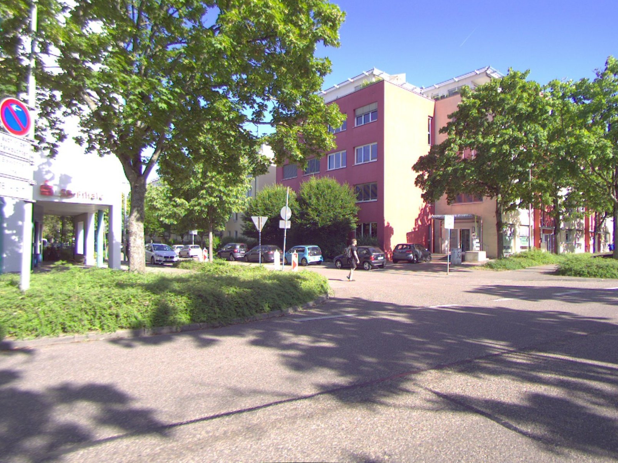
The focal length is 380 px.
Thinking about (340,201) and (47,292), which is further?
(340,201)

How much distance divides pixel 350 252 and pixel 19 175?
12181 millimetres

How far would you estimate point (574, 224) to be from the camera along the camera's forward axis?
153 feet

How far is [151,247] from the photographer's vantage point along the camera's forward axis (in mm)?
27149

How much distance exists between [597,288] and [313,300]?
9699 millimetres

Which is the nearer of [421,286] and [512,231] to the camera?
[421,286]

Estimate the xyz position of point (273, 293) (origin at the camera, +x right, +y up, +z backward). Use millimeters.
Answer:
(-785, -1317, -8425)

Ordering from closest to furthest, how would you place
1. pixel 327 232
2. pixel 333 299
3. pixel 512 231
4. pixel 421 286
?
pixel 333 299, pixel 421 286, pixel 327 232, pixel 512 231

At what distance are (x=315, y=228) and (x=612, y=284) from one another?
20920mm

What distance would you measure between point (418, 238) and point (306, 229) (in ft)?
35.9

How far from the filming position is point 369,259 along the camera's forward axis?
23555 millimetres

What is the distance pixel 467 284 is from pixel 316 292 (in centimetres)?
654

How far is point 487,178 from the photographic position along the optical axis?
2429cm

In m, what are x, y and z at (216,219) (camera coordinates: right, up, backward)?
(-5.35, 0.65, -22.04)

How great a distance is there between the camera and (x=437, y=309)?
8409 millimetres

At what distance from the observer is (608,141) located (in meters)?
17.2

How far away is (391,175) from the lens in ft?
110

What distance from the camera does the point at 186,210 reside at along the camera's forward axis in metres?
20.8

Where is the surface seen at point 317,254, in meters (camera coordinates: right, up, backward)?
(0.65, -1.70, -28.66)

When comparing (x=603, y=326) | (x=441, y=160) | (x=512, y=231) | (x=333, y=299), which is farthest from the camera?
(x=512, y=231)

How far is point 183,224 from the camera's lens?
21.2m

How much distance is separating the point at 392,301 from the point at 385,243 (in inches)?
923

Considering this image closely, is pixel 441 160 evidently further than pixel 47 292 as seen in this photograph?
Yes
